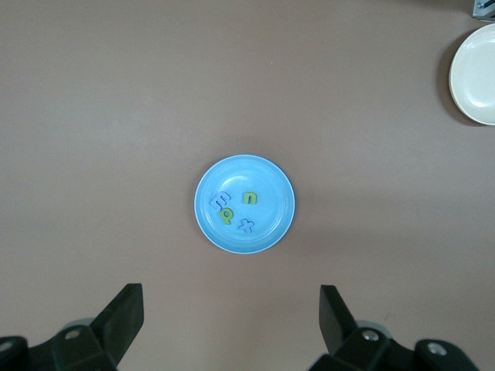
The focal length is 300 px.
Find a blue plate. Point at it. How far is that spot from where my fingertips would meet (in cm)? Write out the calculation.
Where the fingertips would meet: at (231, 302), depth ≈ 16.4 cm
Blue plate: at (244, 202), depth ≈ 61.6 cm
Ahead = object depth - fingertip depth = 61.6 - 16.4 = 45.2 cm
Right of the fingertips ≈ 0.0 cm
Down from the fingertips ≈ -3.3 cm
Distance = √(ahead² + right² + down²) = √(45.2² + 0.0² + (-3.3)²) = 45.3 cm
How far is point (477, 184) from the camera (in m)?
0.644
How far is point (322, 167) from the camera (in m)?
0.624
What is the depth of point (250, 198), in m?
0.615
